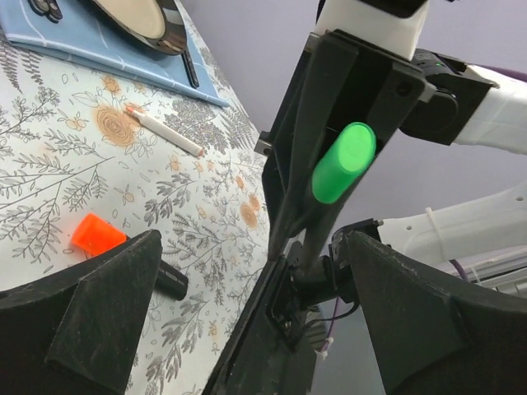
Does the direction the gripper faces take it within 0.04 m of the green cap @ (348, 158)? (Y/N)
N

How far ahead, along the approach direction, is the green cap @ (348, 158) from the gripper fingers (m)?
0.013 m

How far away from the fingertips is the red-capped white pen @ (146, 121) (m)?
0.252 m

